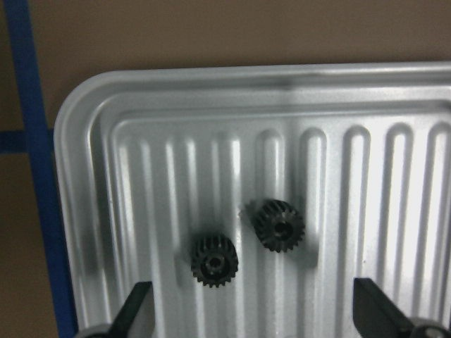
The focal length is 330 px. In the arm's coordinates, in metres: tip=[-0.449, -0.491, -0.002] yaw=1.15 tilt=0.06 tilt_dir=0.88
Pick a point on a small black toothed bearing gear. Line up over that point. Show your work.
Small black toothed bearing gear: pixel (213, 257)
Going straight down, the gripper lands at: (249, 279)
Gap right in the picture ~ -0.018 m
Gap up in the picture ~ 0.016 m
Picture right, in the arm's axes = (cos(yaw), sin(yaw)) = (cos(1.15), sin(1.15)) = (0.408, 0.913)
Picture up, in the arm's axes = (-sin(yaw), cos(yaw)) = (-0.913, 0.408)
Move = gap right * picture right + gap up * picture up = -0.018 * (0.408, 0.913) + 0.016 * (-0.913, 0.408) = (-0.022, -0.010) m
New position = tip + move = (-0.449, -0.491) + (-0.022, -0.010) = (-0.471, -0.501) m
Distance to move = sqrt((-0.022)**2 + (-0.010)**2) = 0.024 m
Lined up before moving (within 0.02 m)? 0.024 >= 0.02, so no
